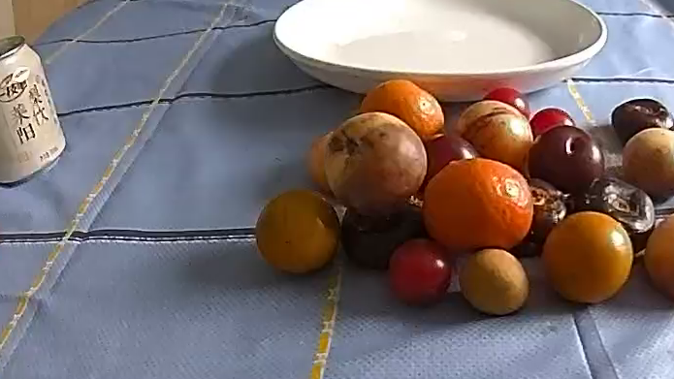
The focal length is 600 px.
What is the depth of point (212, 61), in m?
0.487
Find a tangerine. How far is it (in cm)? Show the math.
Pixel: (473, 201)
Edge pixels: (423, 205), (531, 203)
Span in pixels = √((531 − 423)² + (205 − 203)²) = 108 px
Real span ≈ 4.5 cm
Distance from the camera = focal length × real span ÷ span in pixels = 600 × 4.5 ÷ 108 = 25.0 cm
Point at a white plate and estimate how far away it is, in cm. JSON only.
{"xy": [463, 35], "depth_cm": 48.4}
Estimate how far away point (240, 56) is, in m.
0.492
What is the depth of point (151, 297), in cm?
26.5
